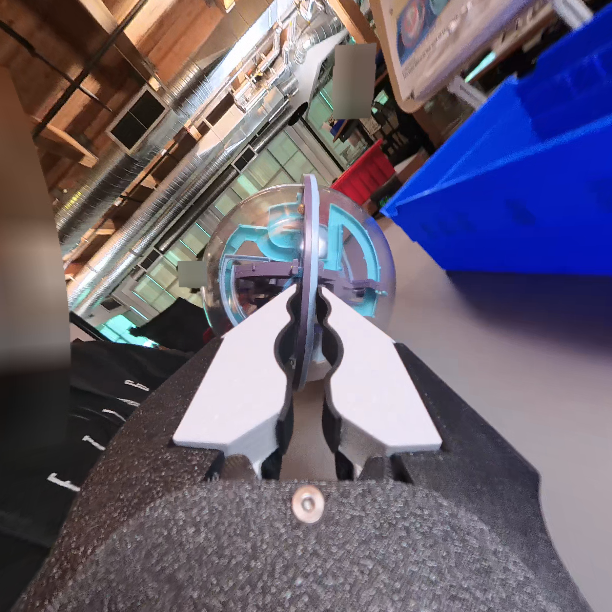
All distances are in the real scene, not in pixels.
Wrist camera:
The estimated distance from point (384,102) to point (598,380) is 4.50 metres.
Point (384,102) has a depth from the camera of 3.63 metres.
Of point (81,20) and point (323,40), the lower depth value goes to point (81,20).
Looking at point (327,281) and point (186,49), the camera sits closer to point (327,281).
Of the two, point (598,380) and point (386,36), the one nearest the camera is point (598,380).
